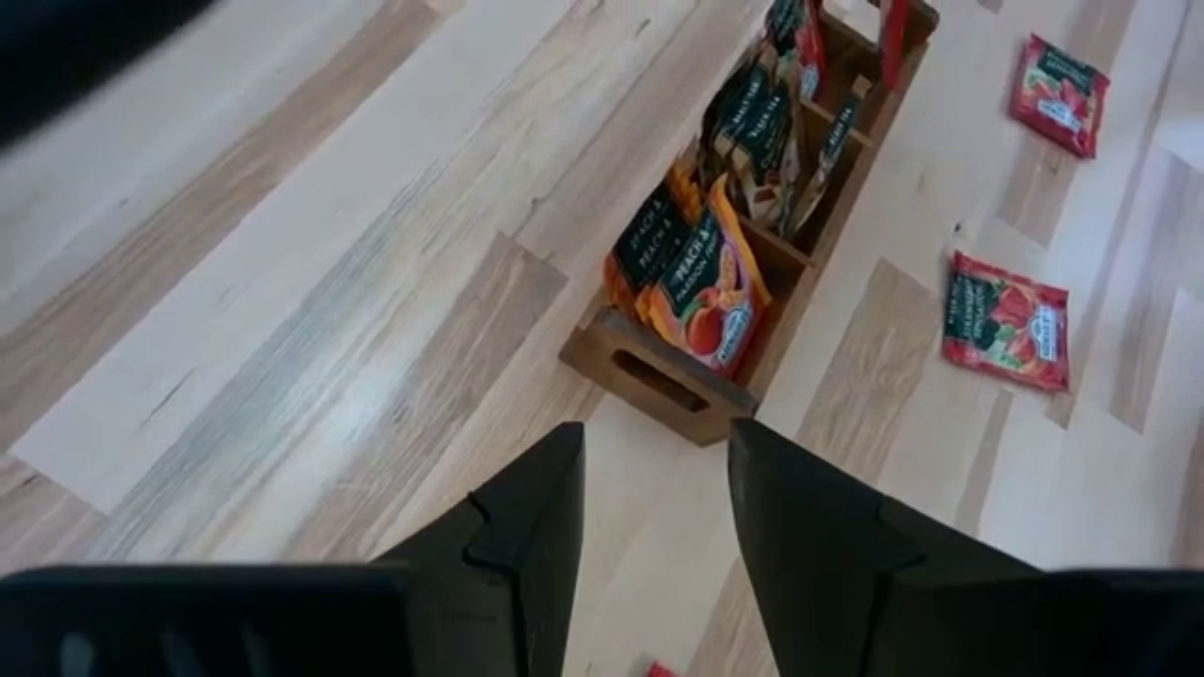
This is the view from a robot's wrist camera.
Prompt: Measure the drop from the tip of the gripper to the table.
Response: The fingertips are 160 mm off the table.

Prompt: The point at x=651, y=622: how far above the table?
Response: Measured up from the table, the point at x=651, y=622 is at 0 mm.

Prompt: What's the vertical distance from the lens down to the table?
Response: The lens's height over the table is 266 mm.

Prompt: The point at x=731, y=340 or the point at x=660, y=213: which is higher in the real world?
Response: Of the point at x=731, y=340 and the point at x=660, y=213, the point at x=660, y=213 is higher.

